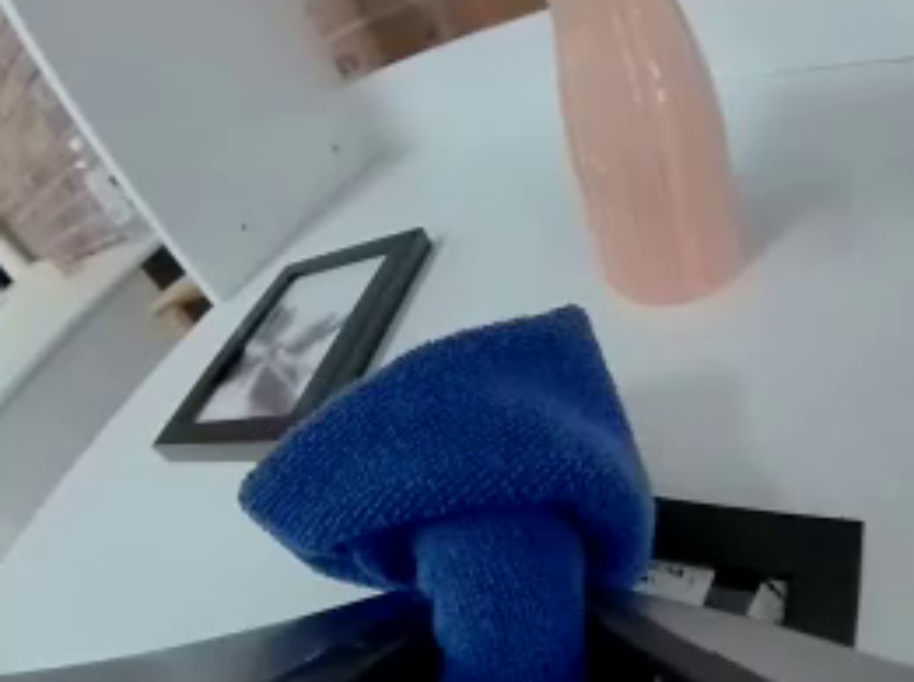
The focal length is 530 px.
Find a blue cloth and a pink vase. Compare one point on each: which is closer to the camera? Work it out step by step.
Blue cloth: at (474, 473), depth ≈ 8.9 cm
Pink vase: at (646, 131), depth ≈ 15.6 cm
Comparison: 8.9 < 15.6
Closer to the camera: blue cloth
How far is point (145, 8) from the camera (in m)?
0.300
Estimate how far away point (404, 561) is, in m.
0.093
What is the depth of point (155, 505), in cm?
22.1
